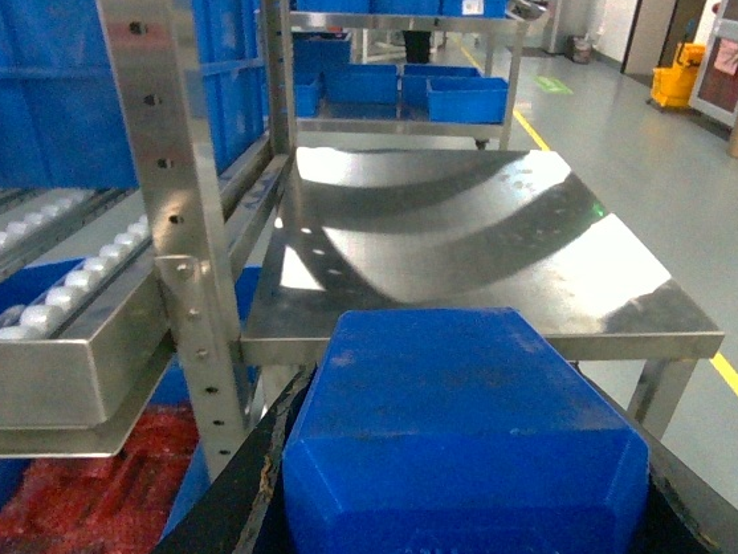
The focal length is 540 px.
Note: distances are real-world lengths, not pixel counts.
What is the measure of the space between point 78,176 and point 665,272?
84.2 centimetres

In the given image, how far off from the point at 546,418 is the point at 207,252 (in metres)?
0.44

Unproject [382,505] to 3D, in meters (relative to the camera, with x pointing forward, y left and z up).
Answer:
(0.061, -0.002, -0.026)

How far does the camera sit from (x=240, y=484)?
70 mm

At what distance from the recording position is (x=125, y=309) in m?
0.42

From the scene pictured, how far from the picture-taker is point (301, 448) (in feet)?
0.22

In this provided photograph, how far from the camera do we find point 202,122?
442mm

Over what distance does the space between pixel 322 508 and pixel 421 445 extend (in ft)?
0.05

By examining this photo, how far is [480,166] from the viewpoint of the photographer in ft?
3.44

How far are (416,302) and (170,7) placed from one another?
39.1 centimetres

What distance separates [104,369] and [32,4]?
57.6 centimetres

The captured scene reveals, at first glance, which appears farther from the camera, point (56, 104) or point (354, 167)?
point (354, 167)

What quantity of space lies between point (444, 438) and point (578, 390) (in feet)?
0.08

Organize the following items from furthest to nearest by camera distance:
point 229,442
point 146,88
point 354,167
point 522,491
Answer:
point 354,167
point 229,442
point 146,88
point 522,491

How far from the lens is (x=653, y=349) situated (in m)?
0.59

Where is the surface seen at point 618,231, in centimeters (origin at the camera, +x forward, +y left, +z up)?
(79.8, -38.0, 7.0)

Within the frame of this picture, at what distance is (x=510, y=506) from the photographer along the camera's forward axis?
62 mm

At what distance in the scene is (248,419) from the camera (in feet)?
2.01

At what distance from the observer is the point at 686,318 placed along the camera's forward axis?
0.61 metres

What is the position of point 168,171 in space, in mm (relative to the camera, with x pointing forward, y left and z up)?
(436, 159, 84)

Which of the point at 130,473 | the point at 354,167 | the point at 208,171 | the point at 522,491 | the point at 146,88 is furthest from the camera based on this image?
the point at 354,167

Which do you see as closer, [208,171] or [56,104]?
[208,171]
